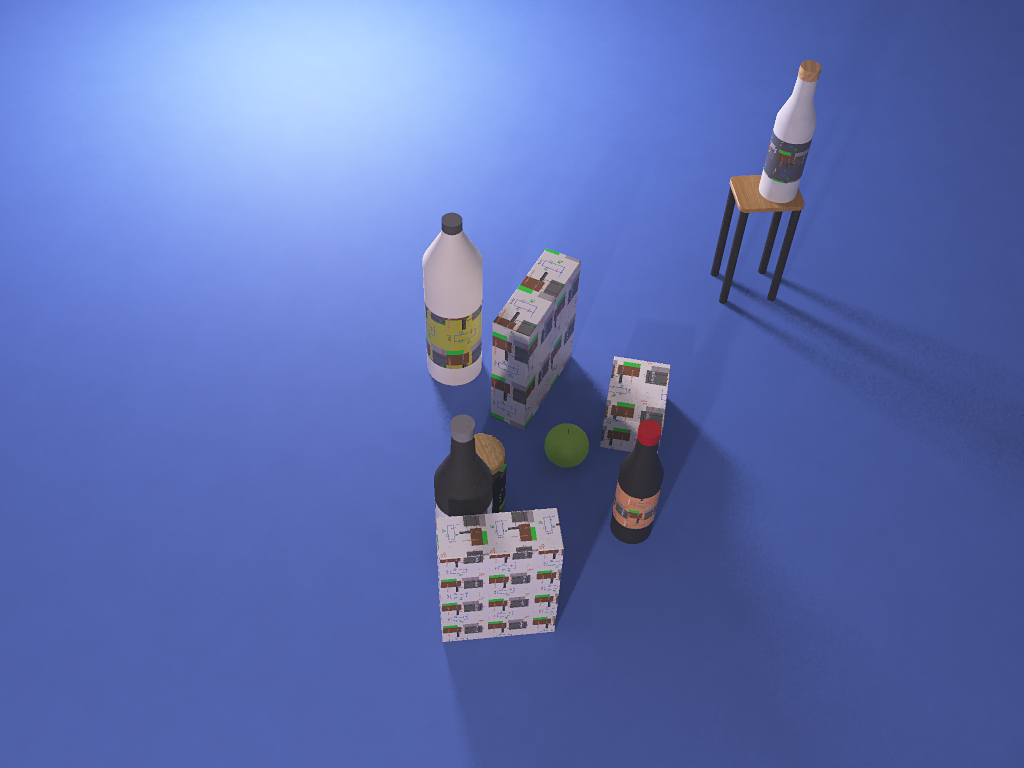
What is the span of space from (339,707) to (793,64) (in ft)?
5.47

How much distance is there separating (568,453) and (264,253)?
69.6 centimetres

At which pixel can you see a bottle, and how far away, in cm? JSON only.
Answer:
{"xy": [638, 487], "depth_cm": 149.7}

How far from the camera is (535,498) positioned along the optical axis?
1.65 m

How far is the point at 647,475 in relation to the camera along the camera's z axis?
4.878ft

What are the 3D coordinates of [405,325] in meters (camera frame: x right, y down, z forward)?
(-0.178, -0.098, 1.866)

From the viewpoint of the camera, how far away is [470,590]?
1.40m

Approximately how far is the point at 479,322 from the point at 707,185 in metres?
0.65

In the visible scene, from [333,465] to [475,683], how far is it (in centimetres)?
41.0

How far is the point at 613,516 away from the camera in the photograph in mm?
1589

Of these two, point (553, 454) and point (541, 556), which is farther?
point (553, 454)

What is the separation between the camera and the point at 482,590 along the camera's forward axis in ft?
4.60

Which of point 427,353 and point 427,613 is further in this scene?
point 427,353

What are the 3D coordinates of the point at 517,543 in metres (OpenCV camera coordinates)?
(0.007, 0.193, 1.351)

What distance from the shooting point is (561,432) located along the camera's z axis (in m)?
1.65

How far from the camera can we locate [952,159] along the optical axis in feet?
7.19

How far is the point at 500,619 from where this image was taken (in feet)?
4.81

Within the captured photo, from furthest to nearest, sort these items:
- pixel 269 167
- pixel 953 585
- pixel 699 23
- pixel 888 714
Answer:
pixel 699 23
pixel 269 167
pixel 953 585
pixel 888 714
